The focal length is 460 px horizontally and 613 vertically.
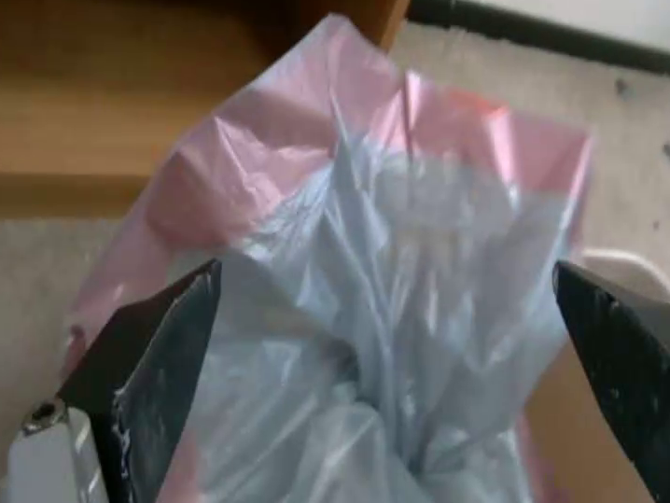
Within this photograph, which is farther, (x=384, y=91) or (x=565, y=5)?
(x=565, y=5)

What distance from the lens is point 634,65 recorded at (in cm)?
113.3

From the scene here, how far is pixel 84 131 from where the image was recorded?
17.10 inches

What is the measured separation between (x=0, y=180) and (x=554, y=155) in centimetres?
42.8

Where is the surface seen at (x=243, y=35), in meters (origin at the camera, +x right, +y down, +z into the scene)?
(-0.112, -0.198, 0.569)

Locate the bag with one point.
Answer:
[364,309]

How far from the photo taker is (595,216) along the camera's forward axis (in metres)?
0.820

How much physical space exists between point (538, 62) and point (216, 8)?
70.4 centimetres

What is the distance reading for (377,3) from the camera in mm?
410

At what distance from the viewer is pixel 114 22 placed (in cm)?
50.4

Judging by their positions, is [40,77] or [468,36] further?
[468,36]

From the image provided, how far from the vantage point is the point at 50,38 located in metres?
0.465

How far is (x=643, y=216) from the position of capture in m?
0.883

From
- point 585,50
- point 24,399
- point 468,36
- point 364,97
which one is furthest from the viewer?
point 585,50

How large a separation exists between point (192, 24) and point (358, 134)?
0.435 m

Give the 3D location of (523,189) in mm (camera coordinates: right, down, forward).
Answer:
(79, -19, 190)

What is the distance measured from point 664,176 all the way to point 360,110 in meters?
1.073

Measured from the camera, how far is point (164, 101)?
1.587 feet
